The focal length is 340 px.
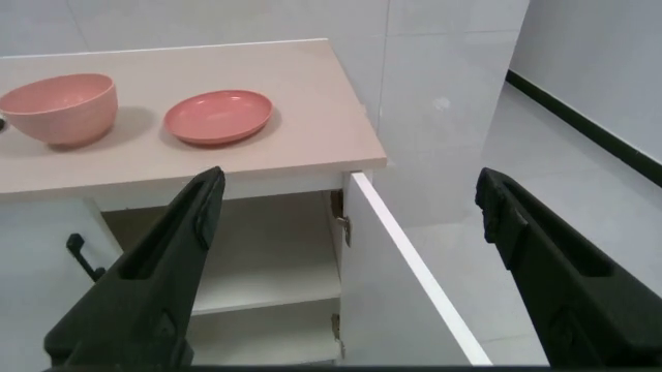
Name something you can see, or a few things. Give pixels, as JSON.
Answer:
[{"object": "bowl", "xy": [57, 109]}]

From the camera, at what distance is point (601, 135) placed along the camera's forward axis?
1688 millimetres

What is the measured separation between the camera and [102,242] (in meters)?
0.501

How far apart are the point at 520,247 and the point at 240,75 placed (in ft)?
2.313

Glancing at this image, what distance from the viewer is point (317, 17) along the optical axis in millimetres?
886

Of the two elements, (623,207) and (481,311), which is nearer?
(481,311)

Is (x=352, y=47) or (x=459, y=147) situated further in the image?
(x=459, y=147)

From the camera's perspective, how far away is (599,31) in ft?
5.182

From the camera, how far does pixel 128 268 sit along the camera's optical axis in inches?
3.11

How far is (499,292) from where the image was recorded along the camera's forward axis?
1123 mm

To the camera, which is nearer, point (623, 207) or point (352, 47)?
point (352, 47)

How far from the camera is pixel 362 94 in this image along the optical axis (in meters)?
1.058

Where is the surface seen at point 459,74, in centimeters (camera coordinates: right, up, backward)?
(41.9, 35.5, -105.8)

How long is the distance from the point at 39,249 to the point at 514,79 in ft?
8.151

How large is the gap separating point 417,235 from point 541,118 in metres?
1.195

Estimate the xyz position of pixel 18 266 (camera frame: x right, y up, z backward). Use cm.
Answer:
(-46.5, -11.9, -50.6)

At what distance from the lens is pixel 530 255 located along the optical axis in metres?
0.093

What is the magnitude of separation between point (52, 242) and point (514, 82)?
2.469m
